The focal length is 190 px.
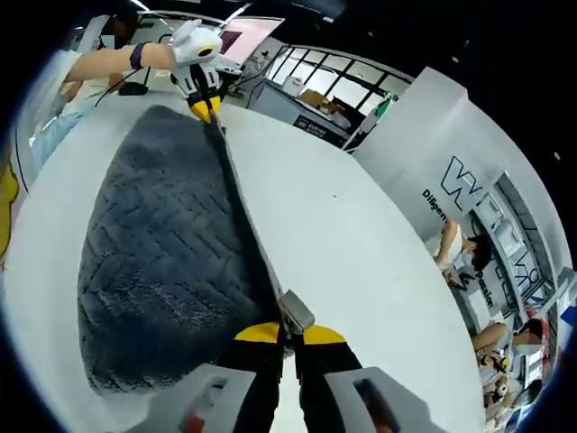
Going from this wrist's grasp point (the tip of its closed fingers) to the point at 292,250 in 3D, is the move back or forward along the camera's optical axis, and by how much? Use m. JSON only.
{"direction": "forward", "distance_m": 0.126}

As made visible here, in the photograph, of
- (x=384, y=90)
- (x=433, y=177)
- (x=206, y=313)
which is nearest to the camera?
(x=206, y=313)

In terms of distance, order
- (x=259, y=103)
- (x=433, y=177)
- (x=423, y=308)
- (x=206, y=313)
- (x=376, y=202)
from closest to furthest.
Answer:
1. (x=206, y=313)
2. (x=423, y=308)
3. (x=376, y=202)
4. (x=433, y=177)
5. (x=259, y=103)

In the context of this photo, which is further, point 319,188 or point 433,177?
point 433,177

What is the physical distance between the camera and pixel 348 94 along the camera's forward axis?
10.780ft

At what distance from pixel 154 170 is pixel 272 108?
2520 millimetres

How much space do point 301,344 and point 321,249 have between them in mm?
212

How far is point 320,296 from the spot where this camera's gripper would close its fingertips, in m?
0.105

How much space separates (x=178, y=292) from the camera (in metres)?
0.108

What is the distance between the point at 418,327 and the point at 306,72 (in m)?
6.000

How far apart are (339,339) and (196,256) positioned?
0.376 ft

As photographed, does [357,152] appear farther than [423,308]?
Yes

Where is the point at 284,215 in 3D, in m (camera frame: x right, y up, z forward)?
(-0.009, 0.026, 0.293)

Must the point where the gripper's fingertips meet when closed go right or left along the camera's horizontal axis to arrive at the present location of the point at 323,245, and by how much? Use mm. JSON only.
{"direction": "right", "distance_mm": 40}

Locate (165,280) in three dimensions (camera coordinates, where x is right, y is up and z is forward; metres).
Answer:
(-0.086, -0.034, 0.107)

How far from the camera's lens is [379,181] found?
2.506m

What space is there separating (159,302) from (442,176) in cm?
294.7

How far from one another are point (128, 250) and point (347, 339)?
0.804 ft

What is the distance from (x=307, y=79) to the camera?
399.1 centimetres

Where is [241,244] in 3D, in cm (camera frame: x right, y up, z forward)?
(-5.0, -1.3, 18.9)

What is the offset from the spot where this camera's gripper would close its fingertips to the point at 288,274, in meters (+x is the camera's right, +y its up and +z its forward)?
(-0.013, 0.004, 0.096)

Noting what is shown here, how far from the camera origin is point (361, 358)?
0.625 feet

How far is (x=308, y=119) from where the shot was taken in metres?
2.012

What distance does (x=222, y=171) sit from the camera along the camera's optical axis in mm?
239

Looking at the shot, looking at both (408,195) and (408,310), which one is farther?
(408,195)

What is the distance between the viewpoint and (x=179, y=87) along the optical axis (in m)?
0.207

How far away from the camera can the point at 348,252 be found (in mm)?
327
